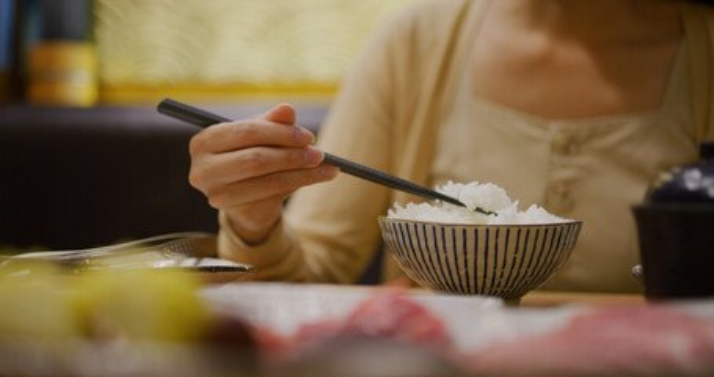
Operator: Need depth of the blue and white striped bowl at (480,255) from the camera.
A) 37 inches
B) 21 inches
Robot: B
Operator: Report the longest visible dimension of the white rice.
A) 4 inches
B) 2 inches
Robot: A
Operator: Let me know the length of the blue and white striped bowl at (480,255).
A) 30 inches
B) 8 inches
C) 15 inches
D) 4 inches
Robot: D
